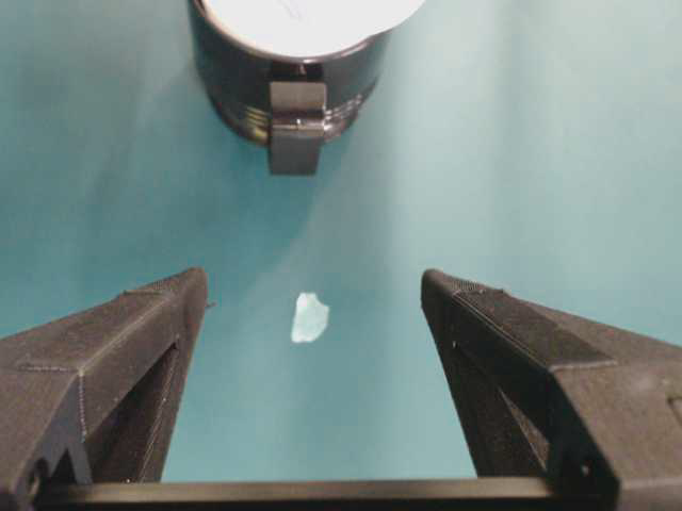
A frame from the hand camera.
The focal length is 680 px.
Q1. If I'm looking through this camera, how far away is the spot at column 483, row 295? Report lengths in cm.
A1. 13.7 cm

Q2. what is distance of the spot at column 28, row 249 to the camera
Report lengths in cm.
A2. 24.3 cm

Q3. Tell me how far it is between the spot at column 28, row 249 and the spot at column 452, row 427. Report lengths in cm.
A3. 16.3 cm

